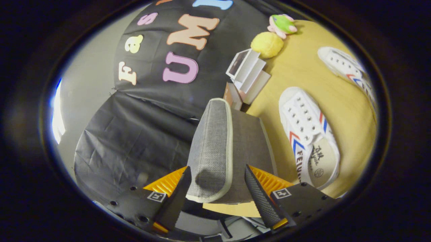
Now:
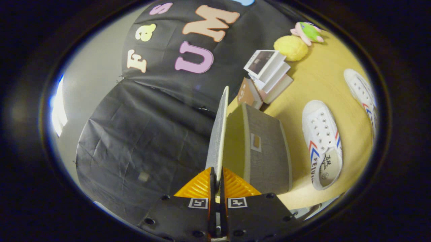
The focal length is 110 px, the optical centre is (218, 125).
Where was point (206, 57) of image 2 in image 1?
[191, 67]
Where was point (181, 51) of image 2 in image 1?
[167, 62]
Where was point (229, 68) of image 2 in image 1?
[213, 75]
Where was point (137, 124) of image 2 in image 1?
[129, 135]
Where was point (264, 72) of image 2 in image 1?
[239, 71]
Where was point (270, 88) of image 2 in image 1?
[248, 87]
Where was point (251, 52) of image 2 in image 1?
[232, 57]
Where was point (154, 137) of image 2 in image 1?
[145, 147]
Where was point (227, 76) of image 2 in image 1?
[212, 83]
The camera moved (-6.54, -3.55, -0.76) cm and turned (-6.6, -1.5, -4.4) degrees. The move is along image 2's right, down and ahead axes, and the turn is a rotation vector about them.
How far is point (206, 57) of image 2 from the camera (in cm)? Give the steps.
Same point in image 1: (191, 67)
Lens distortion: too large to triangulate
Depth: about 70.3 cm
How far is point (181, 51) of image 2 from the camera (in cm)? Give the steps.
Same point in image 1: (167, 62)
Lens distortion: too large to triangulate
Depth: about 64.5 cm
